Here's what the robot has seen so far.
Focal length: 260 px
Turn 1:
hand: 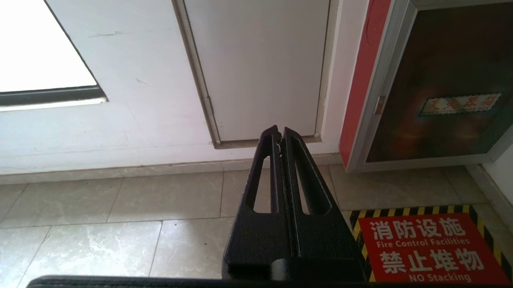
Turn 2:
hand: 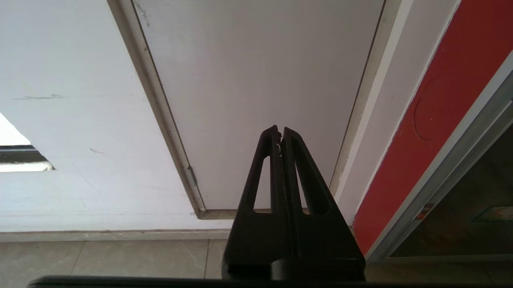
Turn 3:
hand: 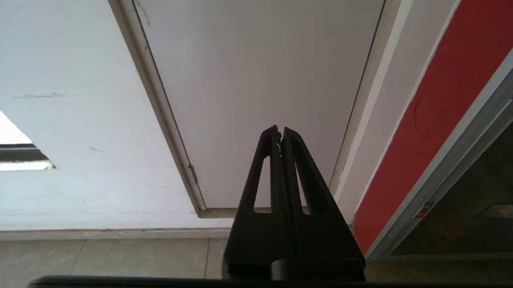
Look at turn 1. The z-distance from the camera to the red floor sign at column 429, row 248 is 1.2 m.
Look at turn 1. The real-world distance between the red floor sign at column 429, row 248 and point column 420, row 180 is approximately 0.4 m.
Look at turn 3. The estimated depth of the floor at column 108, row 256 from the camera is 1.2 m.
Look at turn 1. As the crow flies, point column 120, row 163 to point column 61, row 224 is 0.4 m.
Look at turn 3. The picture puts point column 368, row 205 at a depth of 0.9 m.
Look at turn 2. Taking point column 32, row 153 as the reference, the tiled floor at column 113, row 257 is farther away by 0.3 m.
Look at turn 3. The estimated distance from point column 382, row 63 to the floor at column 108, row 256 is 1.3 m.
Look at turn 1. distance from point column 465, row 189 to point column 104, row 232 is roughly 1.9 m
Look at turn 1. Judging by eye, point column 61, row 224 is 1.4 m from the camera.
